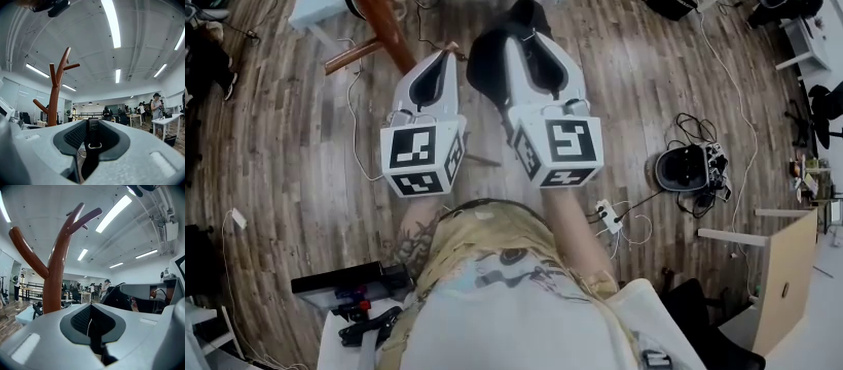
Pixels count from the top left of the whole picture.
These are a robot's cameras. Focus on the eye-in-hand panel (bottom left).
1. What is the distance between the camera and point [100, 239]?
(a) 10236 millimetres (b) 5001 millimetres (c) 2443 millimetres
c
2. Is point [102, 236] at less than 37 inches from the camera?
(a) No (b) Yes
a
